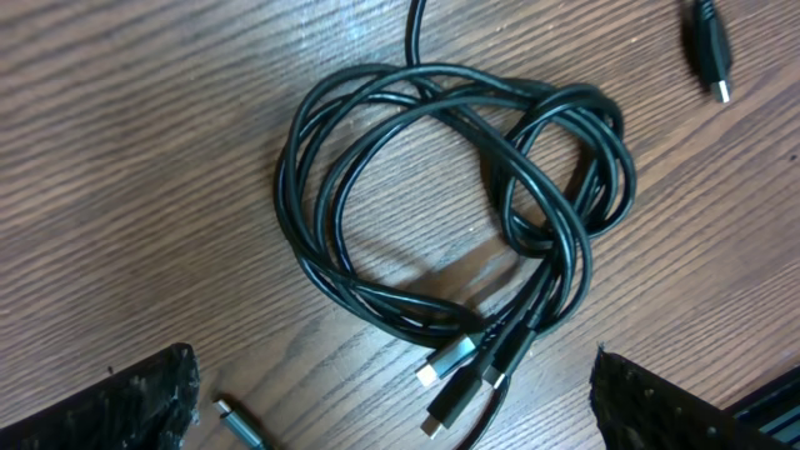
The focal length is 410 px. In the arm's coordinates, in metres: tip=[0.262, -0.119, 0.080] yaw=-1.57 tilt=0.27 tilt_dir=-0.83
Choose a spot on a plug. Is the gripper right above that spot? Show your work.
Plug: pixel (713, 48)
Spot straight below the gripper: (358, 245)
Gap right in the image ≈ 0.158 m
Gap up in the image ≈ 0.088 m
Image right, in the arm's axes = (cos(yaw), sin(yaw)) = (cos(-1.57), sin(-1.57)) = (0.001, -1.000)
Image up, in the arm's axes = (-sin(yaw), cos(yaw)) = (1.000, 0.001)
Move = gap right × image right + gap up × image up = 0.158 × (0.001, -1.000) + 0.088 × (1.000, 0.001) = (0.088, -0.158) m
Goal = tip + move = (0.262, -0.119) + (0.088, -0.158) = (0.350, -0.277) m
Distance to move = √(0.088² + (-0.158)²) = 0.181 m
Lined up (within 0.02 m)? 0.181 ≥ 0.02, so no
